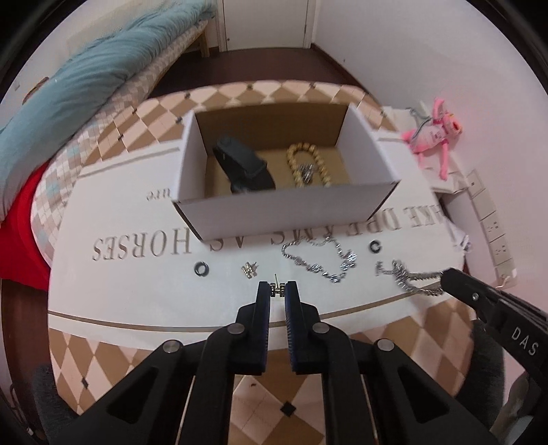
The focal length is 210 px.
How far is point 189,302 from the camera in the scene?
0.175 metres

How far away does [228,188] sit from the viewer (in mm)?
225

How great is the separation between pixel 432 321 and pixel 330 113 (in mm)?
265

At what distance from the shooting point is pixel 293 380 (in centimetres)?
14.9

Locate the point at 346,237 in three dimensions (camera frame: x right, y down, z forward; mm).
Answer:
(72, 4, 207)

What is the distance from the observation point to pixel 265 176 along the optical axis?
0.189m

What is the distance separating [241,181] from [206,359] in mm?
183

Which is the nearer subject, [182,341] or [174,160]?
[182,341]

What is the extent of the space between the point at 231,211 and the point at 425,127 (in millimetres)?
822

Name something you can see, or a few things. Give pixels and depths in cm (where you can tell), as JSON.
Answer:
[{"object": "teal blanket", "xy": [79, 86]}, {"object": "gold bead bracelet", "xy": [305, 164]}, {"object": "small earring", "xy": [276, 287]}, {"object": "black band", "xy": [245, 164]}, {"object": "white cardboard box", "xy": [284, 209], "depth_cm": 16.7}, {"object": "thin silver chain", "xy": [322, 260]}]

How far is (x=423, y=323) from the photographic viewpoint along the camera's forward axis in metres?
0.169

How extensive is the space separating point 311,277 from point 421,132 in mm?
769

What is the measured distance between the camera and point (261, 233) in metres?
0.203

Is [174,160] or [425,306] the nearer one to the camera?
[425,306]

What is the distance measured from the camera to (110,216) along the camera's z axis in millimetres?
208

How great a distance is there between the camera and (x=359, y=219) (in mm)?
207

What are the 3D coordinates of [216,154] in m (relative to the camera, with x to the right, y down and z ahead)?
(-0.059, -0.078, 0.194)
